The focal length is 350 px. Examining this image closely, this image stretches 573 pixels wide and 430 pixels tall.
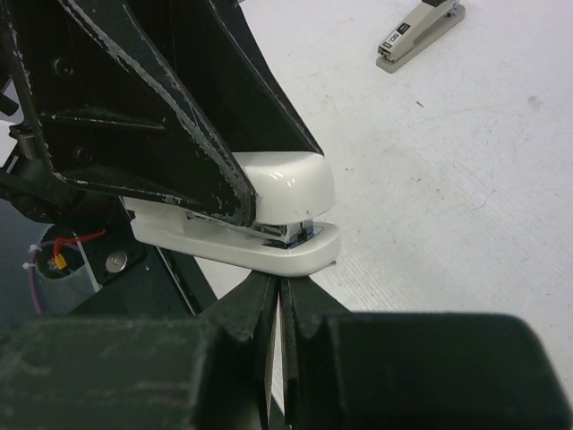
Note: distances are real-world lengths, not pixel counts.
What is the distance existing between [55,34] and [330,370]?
130 mm

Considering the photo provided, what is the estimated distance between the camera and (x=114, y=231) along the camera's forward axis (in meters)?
0.46

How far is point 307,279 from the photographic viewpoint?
0.355 ft

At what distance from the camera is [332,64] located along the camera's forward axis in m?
0.52

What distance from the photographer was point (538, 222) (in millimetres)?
356

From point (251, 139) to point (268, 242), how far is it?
0.04m

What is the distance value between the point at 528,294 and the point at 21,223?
652mm

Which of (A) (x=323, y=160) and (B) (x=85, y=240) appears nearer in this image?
(A) (x=323, y=160)

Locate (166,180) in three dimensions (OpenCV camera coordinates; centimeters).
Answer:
(-3.8, -1.1, 11.4)

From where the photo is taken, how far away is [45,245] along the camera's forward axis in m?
0.48

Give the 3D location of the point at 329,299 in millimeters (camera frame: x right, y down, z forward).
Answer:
(12, 22, 92)

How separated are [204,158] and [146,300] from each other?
0.37 metres

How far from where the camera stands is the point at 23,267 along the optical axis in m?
0.47

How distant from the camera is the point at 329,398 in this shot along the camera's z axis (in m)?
0.04

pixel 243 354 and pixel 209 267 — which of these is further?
pixel 209 267

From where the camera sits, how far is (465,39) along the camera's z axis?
481mm

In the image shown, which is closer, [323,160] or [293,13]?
[323,160]

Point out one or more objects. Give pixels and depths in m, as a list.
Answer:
- grey stapler (419, 31): 0.470 m
